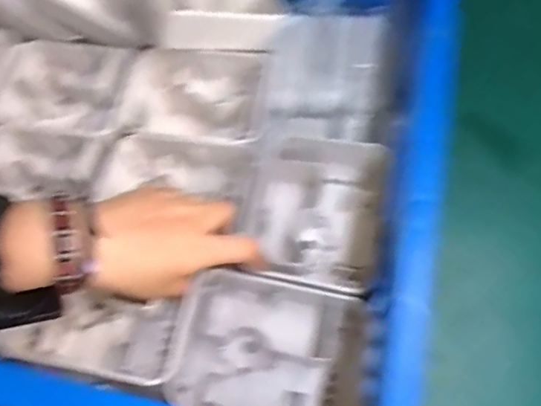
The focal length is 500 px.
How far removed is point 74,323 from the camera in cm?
38.0

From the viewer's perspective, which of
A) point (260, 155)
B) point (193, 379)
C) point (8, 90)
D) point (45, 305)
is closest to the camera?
point (45, 305)

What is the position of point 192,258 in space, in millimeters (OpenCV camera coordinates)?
(-52, 37, 329)

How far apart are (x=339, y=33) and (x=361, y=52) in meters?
0.032

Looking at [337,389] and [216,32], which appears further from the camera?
[216,32]

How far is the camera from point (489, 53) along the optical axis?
577 millimetres

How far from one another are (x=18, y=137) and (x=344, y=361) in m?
0.338

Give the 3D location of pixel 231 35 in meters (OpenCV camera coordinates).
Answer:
(-0.036, -0.154, 0.458)

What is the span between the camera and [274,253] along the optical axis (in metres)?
0.409

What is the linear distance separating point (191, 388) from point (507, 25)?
50.0 cm

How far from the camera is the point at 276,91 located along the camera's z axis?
493mm

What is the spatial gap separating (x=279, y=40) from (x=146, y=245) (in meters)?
0.281

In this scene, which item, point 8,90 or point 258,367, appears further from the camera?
point 8,90

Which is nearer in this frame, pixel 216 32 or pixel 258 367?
pixel 258 367

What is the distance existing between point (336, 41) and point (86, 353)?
1.213 ft

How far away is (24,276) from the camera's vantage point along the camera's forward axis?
27.6 cm

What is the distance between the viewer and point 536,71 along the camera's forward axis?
0.582 metres

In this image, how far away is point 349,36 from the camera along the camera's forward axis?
0.512m

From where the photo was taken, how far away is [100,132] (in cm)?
44.2

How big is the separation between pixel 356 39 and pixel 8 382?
426 mm

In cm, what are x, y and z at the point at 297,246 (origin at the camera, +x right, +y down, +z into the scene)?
(2.2, 3.5, 41.0)

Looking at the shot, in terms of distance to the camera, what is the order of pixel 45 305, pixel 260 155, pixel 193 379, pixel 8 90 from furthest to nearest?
pixel 8 90
pixel 260 155
pixel 193 379
pixel 45 305

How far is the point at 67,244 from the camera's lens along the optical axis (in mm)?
274
